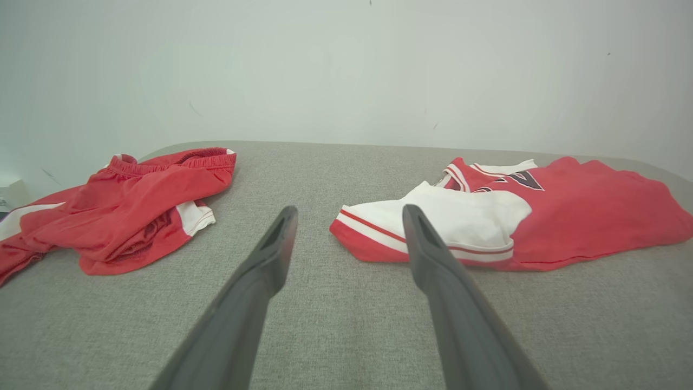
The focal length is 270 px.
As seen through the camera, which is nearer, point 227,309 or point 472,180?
point 227,309

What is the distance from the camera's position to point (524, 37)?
56.8 centimetres

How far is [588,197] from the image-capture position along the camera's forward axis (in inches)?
11.59

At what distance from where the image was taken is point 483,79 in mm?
613

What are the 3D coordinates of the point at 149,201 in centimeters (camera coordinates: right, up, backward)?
(-19.1, 0.5, -25.0)

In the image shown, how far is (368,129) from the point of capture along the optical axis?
0.672 m

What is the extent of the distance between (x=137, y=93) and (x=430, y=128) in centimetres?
72.8

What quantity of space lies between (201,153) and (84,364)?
282 mm

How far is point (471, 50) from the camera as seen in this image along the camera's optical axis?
58.1cm

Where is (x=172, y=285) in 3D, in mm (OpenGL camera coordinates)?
(-149, -68, -222)

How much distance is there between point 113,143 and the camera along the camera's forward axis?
67.9cm

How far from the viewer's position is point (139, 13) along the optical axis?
1.746 ft

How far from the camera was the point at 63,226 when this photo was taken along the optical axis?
238 mm

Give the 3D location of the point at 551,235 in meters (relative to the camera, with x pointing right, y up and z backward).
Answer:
(0.208, -0.029, -0.260)

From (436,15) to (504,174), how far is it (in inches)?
15.61

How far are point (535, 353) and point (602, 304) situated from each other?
92 millimetres

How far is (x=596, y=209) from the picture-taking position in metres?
0.281

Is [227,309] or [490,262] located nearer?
[227,309]

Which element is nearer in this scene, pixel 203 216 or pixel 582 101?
pixel 203 216

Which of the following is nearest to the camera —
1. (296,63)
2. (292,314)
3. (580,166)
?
(292,314)

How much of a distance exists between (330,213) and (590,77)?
0.761m

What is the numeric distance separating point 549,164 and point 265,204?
440 mm

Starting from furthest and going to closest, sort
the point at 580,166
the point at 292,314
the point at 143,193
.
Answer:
the point at 580,166 > the point at 143,193 > the point at 292,314
